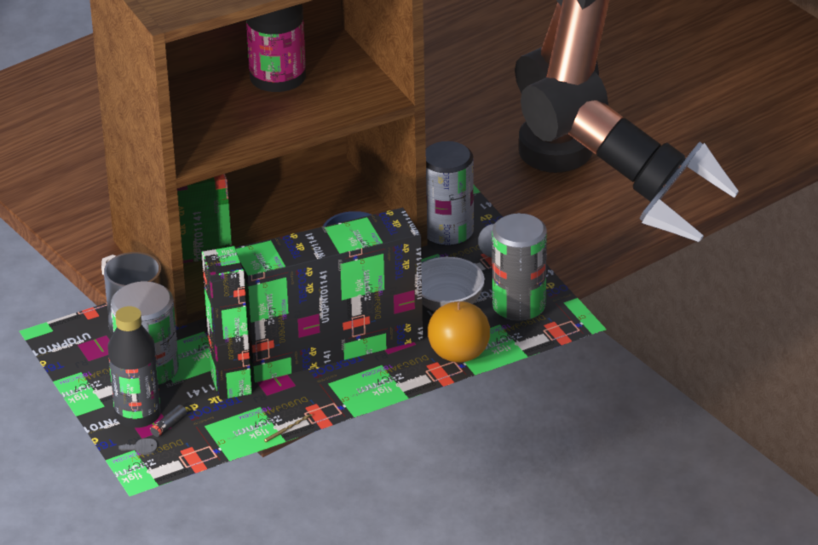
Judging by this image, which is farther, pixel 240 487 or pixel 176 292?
pixel 240 487

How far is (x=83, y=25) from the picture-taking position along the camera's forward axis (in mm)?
5804

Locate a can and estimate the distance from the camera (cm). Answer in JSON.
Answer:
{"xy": [519, 266], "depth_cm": 366.0}

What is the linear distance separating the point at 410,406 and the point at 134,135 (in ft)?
4.44

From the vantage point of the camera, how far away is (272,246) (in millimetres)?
3577

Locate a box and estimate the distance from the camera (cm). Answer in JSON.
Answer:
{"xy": [332, 293], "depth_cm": 359.5}

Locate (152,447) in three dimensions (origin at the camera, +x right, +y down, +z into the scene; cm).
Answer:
(-30.0, 20.5, 353.9)

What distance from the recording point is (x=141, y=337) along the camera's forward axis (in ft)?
11.51

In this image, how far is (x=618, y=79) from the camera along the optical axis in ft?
13.54

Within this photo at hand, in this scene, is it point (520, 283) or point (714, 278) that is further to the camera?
point (714, 278)

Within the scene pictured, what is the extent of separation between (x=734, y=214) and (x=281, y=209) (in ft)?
1.92

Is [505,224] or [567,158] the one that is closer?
[505,224]

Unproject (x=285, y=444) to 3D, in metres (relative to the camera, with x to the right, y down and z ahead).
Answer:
(-0.147, 0.203, 3.581)

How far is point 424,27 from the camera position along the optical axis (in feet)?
13.91

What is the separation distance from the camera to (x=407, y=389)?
3618mm

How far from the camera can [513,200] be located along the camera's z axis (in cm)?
391.4

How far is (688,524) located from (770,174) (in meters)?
0.88

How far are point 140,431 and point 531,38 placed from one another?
95.7 centimetres

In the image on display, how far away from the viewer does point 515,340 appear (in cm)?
368.8
